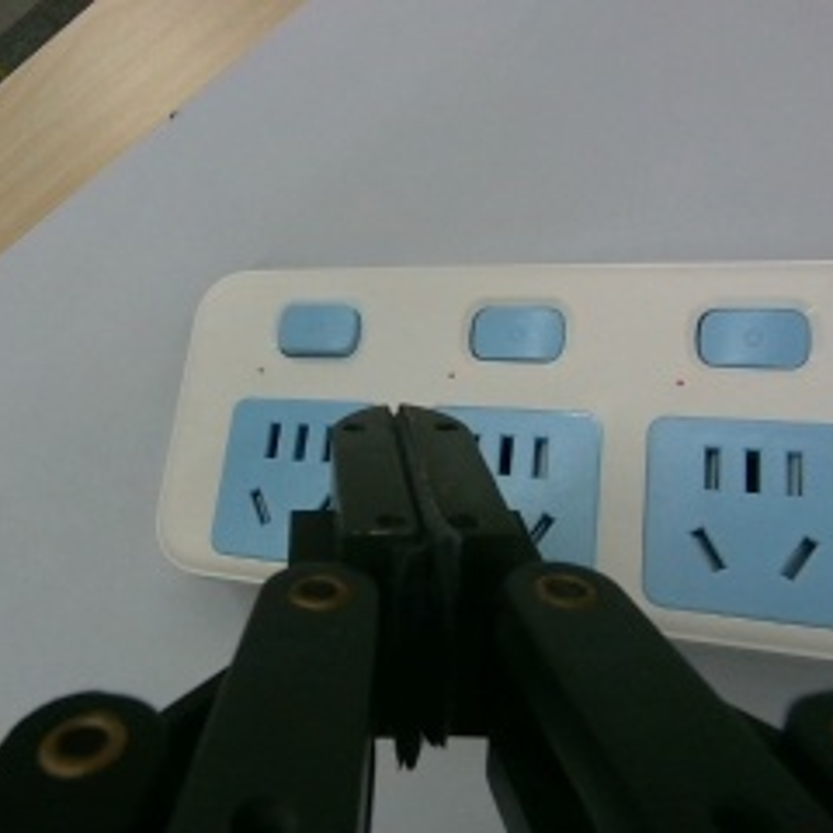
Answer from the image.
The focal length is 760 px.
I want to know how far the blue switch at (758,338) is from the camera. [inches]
Around 5.3 inches
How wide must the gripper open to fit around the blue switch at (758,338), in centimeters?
Around 1.0 centimeters
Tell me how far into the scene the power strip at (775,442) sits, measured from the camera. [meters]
Around 0.129 meters
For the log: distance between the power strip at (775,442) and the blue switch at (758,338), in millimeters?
Around 19 millimeters
